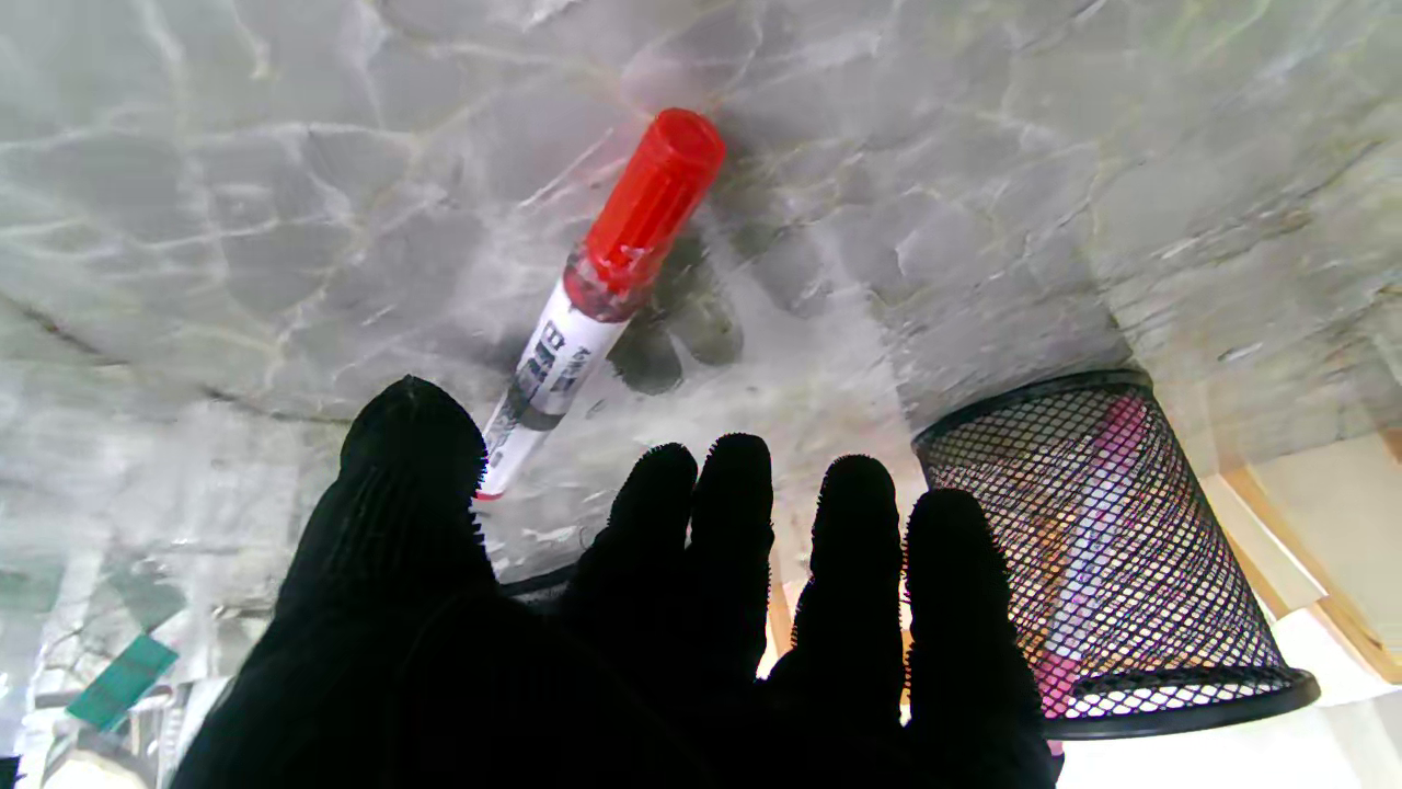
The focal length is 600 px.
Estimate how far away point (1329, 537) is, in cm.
34.7
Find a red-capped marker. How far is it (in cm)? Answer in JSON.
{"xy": [669, 173], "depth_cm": 7.5}
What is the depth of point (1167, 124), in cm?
9.3
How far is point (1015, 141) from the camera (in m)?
0.092
